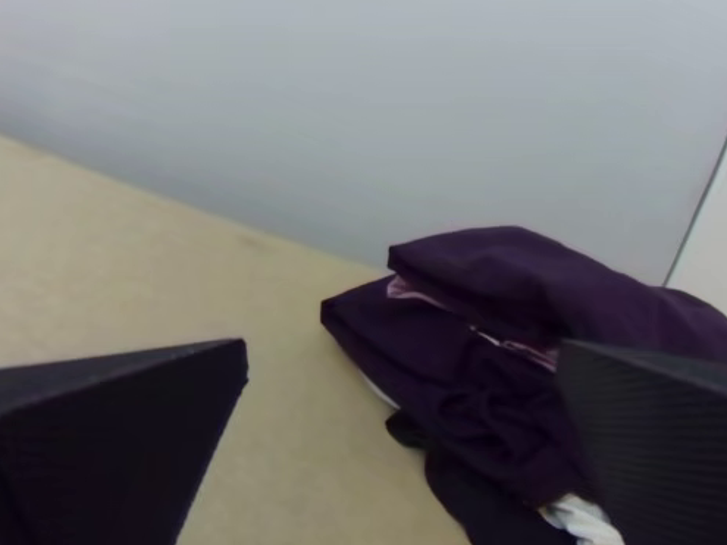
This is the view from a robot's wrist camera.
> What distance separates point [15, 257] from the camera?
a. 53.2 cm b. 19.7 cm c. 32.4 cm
c.
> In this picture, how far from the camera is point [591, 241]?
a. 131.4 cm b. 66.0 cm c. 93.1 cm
b.
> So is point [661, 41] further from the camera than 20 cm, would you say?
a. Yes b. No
a.
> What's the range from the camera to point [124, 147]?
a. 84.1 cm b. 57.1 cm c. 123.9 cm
b.
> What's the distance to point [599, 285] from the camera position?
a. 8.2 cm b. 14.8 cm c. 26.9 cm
c.
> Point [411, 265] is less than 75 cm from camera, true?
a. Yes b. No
a.
